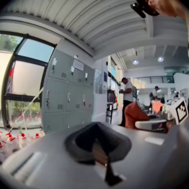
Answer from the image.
Operator: By how much does the camera's distance to the surface at (50,51) exceed its distance to the surface at (54,89)? Report lengths in m.
Robot: 0.13 m
Operator: How distant is the surface at (50,51) from the surface at (116,72)? Report lengths in m.
Robot: 5.87 m
Operator: What is the distance between the camera and the surface at (80,58)? Report lengths in m.
Robot: 1.48 m
Operator: Is the surface at (85,59) further away from the camera than the surface at (134,62)? (Y/N)
Robot: N
Operator: Is the surface at (116,72) set back farther from the camera than the surface at (67,51)? (Y/N)
Robot: Y
